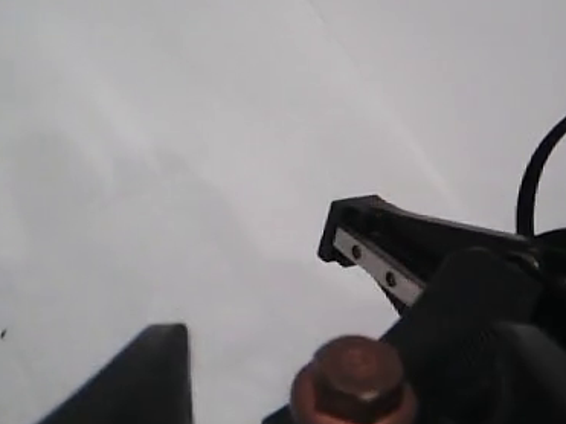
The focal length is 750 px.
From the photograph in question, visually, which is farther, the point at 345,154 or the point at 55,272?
the point at 345,154

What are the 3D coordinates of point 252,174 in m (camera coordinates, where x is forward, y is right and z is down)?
(0.489, -0.020, -0.024)

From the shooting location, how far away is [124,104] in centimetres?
43.6

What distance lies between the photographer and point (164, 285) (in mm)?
375

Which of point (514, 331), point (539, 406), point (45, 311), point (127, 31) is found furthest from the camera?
point (127, 31)

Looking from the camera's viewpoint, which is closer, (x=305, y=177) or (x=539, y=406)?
(x=539, y=406)

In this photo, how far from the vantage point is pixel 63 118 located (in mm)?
393

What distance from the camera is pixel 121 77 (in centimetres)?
44.9

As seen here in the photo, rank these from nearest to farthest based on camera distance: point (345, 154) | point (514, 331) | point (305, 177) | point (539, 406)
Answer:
point (539, 406) < point (514, 331) < point (305, 177) < point (345, 154)

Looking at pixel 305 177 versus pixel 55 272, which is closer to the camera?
pixel 55 272

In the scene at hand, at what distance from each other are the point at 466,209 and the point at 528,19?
19.0 cm

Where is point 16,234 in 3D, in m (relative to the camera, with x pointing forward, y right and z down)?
(0.331, -0.113, 0.009)

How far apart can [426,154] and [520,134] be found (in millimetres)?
94

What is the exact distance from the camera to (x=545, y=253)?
0.605 feet

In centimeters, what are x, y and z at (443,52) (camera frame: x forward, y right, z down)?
(68.8, 14.9, -14.9)

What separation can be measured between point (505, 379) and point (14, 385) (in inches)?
9.24

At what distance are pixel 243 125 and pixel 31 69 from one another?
15.8cm

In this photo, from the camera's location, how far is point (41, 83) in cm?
39.7

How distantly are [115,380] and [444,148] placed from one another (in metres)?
0.651

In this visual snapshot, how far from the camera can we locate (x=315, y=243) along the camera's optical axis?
494 millimetres

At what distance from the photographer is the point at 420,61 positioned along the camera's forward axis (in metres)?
0.703

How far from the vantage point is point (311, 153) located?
565 mm

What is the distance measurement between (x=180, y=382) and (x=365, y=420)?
4.0 centimetres
